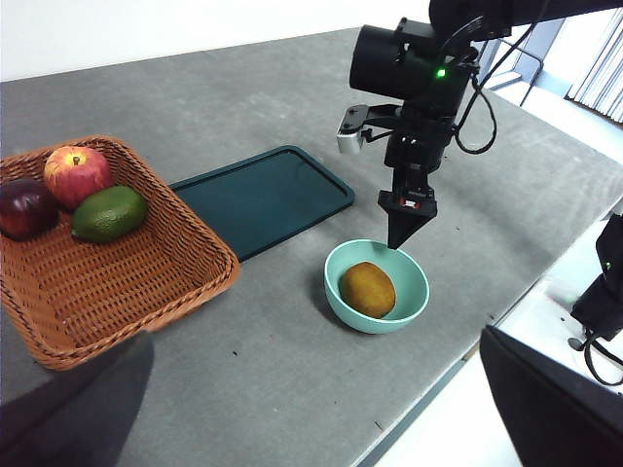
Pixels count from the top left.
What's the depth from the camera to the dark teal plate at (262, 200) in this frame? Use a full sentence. The range from the camera to the dark teal plate at (262, 200) is 62.7 cm.
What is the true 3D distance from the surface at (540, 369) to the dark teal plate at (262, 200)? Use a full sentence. The real-world distance between the surface at (540, 369) and the dark teal plate at (262, 200) is approximately 55.3 cm.
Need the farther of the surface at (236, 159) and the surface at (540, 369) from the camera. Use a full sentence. Comparing the surface at (540, 369) and the surface at (236, 159), the more distant object is the surface at (236, 159).
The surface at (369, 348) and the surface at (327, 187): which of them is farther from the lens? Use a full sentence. Measured from the camera, the farther of the surface at (369, 348) and the surface at (327, 187) is the surface at (327, 187).
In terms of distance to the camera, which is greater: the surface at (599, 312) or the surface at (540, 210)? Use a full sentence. Of the surface at (599, 312) and the surface at (540, 210), the one farther from the camera is the surface at (540, 210).
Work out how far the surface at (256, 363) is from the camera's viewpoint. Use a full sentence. From the lens, the surface at (256, 363) is about 45.1 cm away.
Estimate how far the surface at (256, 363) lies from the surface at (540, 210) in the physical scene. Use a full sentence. The distance separating the surface at (540, 210) and the surface at (256, 363) is roughly 55.3 cm.
